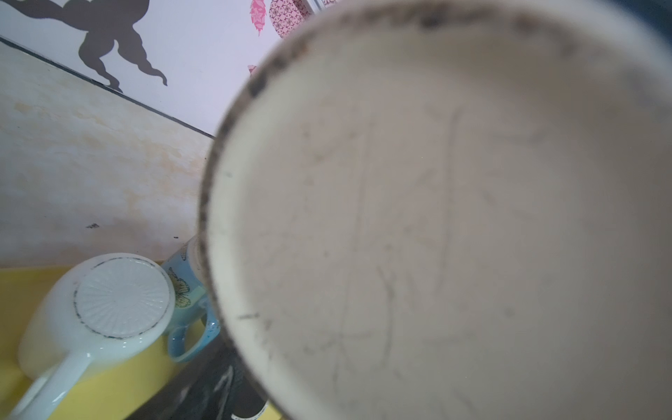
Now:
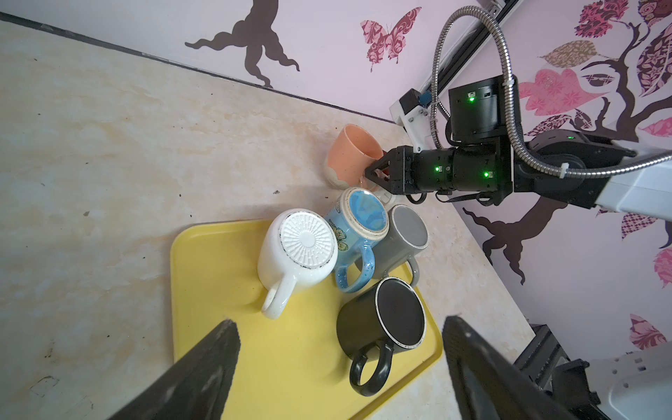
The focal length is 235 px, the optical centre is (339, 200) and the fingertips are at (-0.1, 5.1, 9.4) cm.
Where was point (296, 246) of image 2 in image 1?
[103, 307]
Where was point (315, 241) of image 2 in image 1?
[139, 298]
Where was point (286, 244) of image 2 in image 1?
[84, 305]
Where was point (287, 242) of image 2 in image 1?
[88, 303]
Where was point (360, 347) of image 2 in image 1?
out of view
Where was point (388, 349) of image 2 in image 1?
out of view
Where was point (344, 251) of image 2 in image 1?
[185, 307]
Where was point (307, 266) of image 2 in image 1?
[117, 335]
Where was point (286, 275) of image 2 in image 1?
[73, 354]
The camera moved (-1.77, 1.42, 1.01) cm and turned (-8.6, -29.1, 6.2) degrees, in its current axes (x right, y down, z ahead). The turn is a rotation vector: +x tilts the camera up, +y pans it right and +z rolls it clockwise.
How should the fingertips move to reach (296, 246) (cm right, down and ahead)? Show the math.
Same point in image 1: (103, 307)
Lens distortion: small, but non-square pixels can throw off triangulation
Depth by eye ≈ 27.7 cm
Right of the camera ≈ -5.1 cm
Down from the camera ≈ 5.1 cm
From the fingertips = (right, down, depth) - fingertips = (-5.1, 5.1, 27.7) - (-0.1, 5.1, 9.4) = (-5.0, 0.0, 18.3) cm
Would closing now pinch that exact spot? no
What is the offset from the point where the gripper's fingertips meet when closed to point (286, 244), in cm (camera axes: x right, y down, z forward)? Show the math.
Same point in image 1: (84, 305)
Lens distortion: small
Corrected for the turn = (84, 305) rotated by (8.6, 29.1, -6.2) degrees = (273, 255)
Parallax in x = 273 - 286 = -13 px
Pixels from centre = 273 - 339 = -66 px
Depth = (focal length · move right - pixels from centre · move ahead) / parallax = (235 · (-1.77) - (-66) · 1.01) / (-13) = (-415.95 - (-66.66)) / (-13) = -349.29 / (-13) = 26.9 cm
Right of the camera ≈ -6.1 cm
Down from the camera ≈ 4.7 cm
From the fingertips = (right, down, depth) - fingertips = (-6.1, 4.7, 26.9) - (-0.1, 5.1, 9.4) = (-6.0, -0.4, 17.5) cm
Would closing now pinch that exact spot? no
